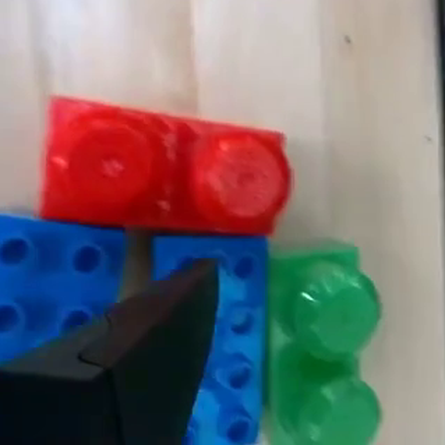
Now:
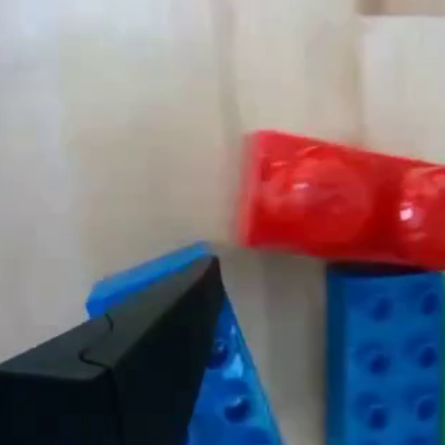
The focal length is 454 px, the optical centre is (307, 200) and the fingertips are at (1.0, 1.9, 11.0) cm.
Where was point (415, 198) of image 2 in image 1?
[213, 162]
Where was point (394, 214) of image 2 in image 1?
[190, 177]
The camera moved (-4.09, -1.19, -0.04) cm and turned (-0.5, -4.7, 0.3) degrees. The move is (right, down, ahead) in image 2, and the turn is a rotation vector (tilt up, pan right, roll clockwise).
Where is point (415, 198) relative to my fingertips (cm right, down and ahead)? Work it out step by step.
Same point in image 1: (213, 162)
Lens distortion: small
Without the rotation = (213, 162) rotated by (0.5, 4.7, -0.3) degrees = (251, 159)
Shift in x = 251 - 415 = -164 px
Pixels from centre = 251 - 307 = -56 px
Depth = (focal length * move right - pixels from centre * move ahead) / shift = (454 * (-4.09) - (-56) * (-0.04)) / (-164) = (-1856.86 - 2.24) / (-164) = -1859.1 / (-164) = 11.3 cm
Right of the camera = (x - centre x) * depth / focal length = (415 - 307) * 11.3 / 454 = 2.7 cm
Down from the camera = (y - centre y) * depth / focal length = (198 - 200) * 11.3 / 454 = 0.0 cm
From the fingertips = (right, down, depth) - fingertips = (2.7, 0.0, 11.3) - (1.0, 1.9, 11.0) = (1.7, -1.9, 0.3) cm
Would the fingertips close on that exact spot? maybe
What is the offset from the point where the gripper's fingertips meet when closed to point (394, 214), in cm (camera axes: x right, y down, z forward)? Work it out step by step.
Same point in image 1: (190, 177)
Lens distortion: small
Without the rotation = (190, 177) rotated by (0.5, 4.7, -0.3) degrees = (229, 174)
Shift in x = 229 - 394 = -165 px
Pixels from centre = 229 - 307 = -78 px
Depth = (focal length * move right - pixels from centre * move ahead) / shift = (454 * (-4.09) - (-78) * (-0.04)) / (-165) = (-1856.86 - 3.12) / (-165) = -1859.98 / (-165) = 11.3 cm
Right of the camera = (x - centre x) * depth / focal length = (394 - 307) * 11.3 / 454 = 2.2 cm
Down from the camera = (y - centre y) * depth / focal length = (214 - 200) * 11.3 / 454 = 0.3 cm
From the fingertips = (right, down, depth) - fingertips = (2.2, 0.3, 11.3) - (1.0, 1.9, 11.0) = (1.2, -1.6, 0.3) cm
Would the fingertips close on that exact spot? maybe
